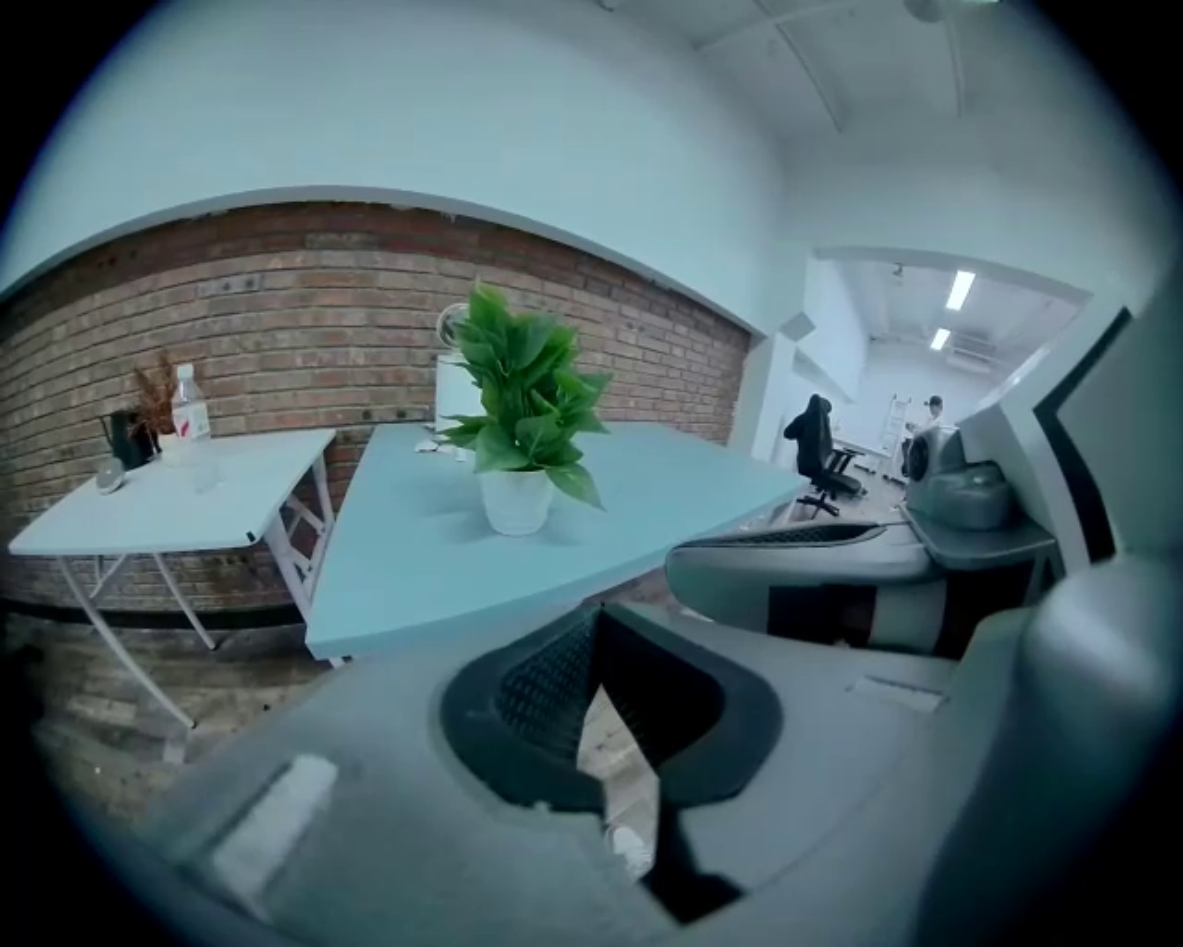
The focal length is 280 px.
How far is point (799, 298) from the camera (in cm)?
135.3
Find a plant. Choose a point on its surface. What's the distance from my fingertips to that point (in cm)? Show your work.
Where the fingertips would meet: at (613, 598), depth ≈ 11.0 cm
Plant: at (520, 398), depth ≈ 28.4 cm
Forward = object depth − fingertip depth = 28.4 − 11.0 = 17.4 cm
Right of the fingertips ≈ -8.6 cm
Down from the fingertips ≈ -12.9 cm
Distance = √(forward² + right² + down²) = √(17.4² + (-8.6)² + (-12.9)²) = 23.3 cm
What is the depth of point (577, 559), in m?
0.312
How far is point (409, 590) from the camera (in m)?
0.223
